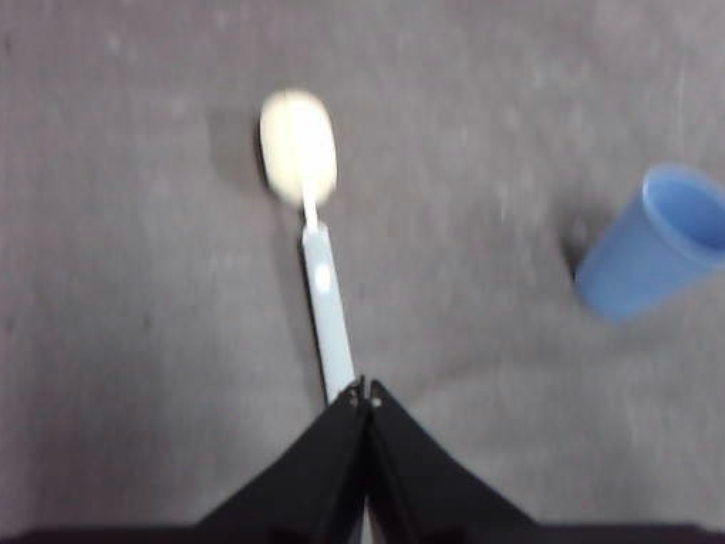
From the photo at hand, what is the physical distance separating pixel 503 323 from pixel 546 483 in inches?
4.67

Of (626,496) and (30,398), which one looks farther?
(626,496)

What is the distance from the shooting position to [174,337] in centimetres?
39.4

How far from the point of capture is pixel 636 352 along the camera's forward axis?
507 mm

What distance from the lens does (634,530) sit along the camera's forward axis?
0.057 m

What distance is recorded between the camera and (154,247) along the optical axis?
42.5cm

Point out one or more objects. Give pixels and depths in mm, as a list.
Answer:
- table [71, 300]: 387 mm
- cup brush [321, 273]: 435 mm

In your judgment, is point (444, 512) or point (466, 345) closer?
point (444, 512)

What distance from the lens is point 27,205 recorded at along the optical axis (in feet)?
1.359

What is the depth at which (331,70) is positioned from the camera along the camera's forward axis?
587 mm

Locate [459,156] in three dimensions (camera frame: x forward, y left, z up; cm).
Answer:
(57.6, -8.7, 10.3)

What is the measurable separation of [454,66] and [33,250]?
434mm

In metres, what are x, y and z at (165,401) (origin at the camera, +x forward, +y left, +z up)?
(0.369, 0.112, -0.074)

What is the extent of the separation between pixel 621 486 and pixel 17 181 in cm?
44.6

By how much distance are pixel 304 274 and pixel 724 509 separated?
0.335m

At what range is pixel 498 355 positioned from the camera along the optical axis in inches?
18.23

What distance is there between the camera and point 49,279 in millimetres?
390

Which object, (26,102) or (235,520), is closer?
(235,520)
